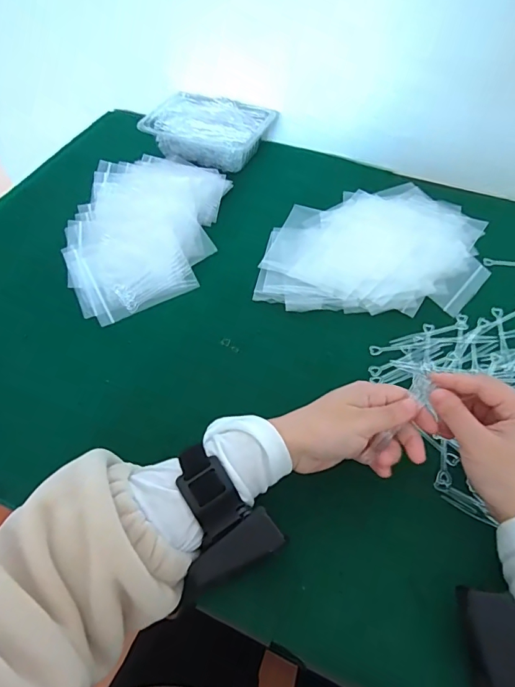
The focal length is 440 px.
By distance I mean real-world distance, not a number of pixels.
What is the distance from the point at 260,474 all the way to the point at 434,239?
0.358m

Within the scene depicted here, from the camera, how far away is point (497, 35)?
31.87 inches

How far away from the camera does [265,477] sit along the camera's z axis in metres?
0.339

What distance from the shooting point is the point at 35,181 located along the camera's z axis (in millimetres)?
609

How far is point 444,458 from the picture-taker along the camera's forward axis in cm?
38.8

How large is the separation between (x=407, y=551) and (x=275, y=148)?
55.8cm

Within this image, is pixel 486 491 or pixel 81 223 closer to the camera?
pixel 486 491

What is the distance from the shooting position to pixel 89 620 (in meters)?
0.278

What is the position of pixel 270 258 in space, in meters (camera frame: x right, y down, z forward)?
(0.016, -0.105, 0.538)

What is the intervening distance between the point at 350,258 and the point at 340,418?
24.1 centimetres

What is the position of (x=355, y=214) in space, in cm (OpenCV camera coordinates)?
(12.6, -16.5, 56.1)

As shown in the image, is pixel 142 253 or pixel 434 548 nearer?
pixel 434 548

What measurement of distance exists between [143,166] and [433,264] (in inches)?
15.32

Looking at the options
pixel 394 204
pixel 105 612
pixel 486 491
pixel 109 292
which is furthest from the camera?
pixel 394 204

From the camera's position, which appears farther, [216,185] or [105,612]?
[216,185]

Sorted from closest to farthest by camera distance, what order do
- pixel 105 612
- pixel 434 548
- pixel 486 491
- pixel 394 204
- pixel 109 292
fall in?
pixel 105 612, pixel 486 491, pixel 434 548, pixel 109 292, pixel 394 204

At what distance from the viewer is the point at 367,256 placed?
51.7cm

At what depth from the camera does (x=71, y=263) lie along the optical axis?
49.5cm

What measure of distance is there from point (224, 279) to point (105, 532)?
0.312 meters

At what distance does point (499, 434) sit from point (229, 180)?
1.553ft

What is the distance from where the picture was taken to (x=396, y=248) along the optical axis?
1.701 feet

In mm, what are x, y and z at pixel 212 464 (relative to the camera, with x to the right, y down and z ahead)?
(-34, 90, 326)

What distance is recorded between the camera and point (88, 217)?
0.524 m
